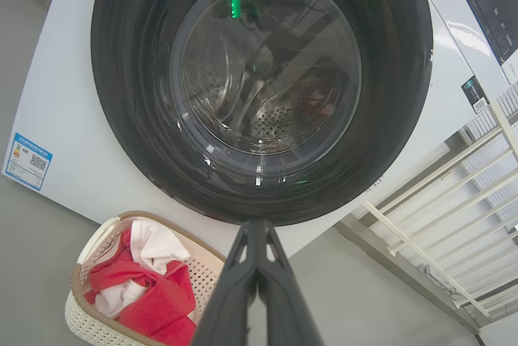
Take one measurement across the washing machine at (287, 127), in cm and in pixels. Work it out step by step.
Real size ≈ 81.7 cm
Opposite edges: (13, 127), (460, 127)
Size in pixels = 460 - 13 = 447 px
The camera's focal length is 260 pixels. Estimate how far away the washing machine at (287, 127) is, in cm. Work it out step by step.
Depth = focal length · real size / size in pixels = 260 · 81.7 / 447 = 47.5 cm
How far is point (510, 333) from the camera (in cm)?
224.4
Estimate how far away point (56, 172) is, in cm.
49.6
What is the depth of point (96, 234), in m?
0.41
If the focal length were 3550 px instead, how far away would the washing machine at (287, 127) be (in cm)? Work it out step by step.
Depth = focal length · real size / size in pixels = 3550 · 81.7 / 447 = 648.8 cm
